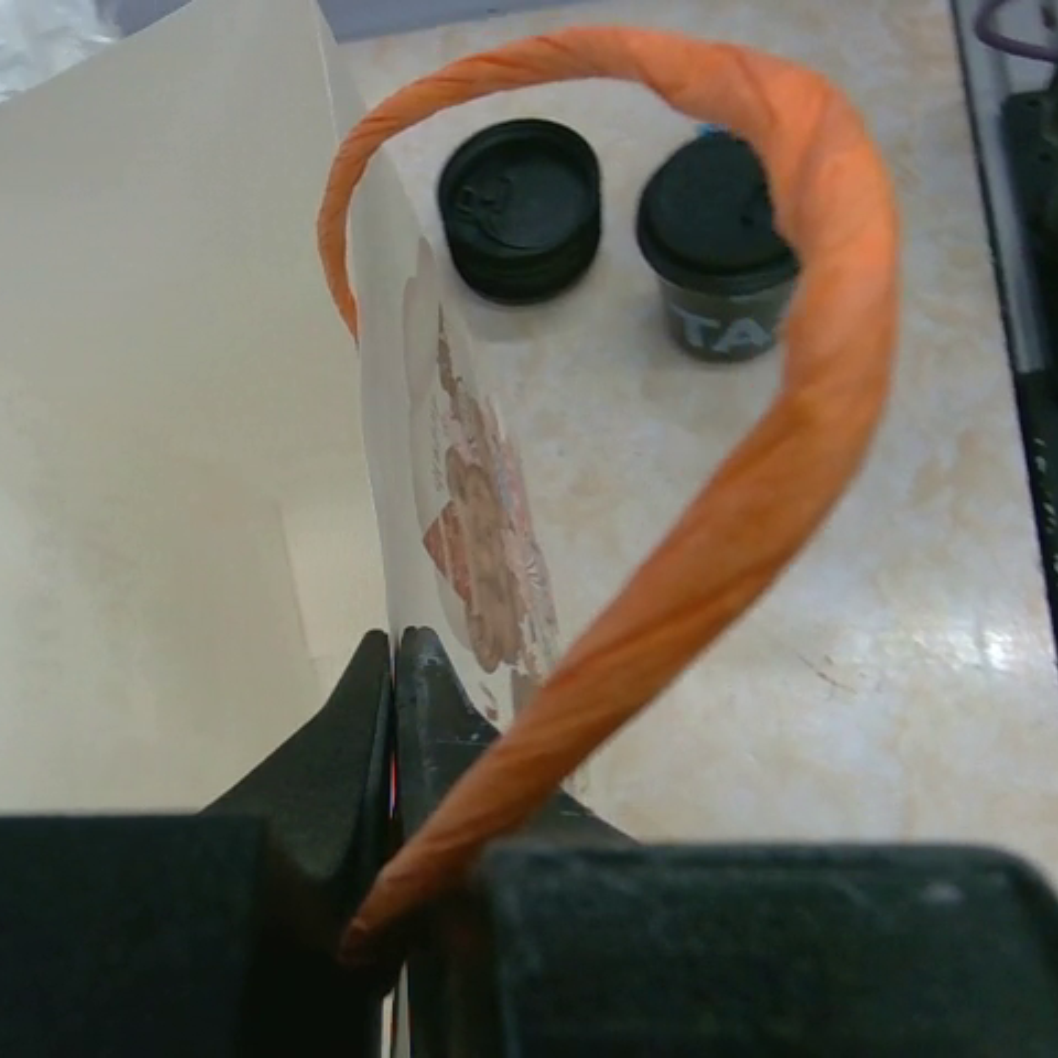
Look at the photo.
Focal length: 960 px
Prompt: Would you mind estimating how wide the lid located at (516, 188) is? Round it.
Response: about 4 inches

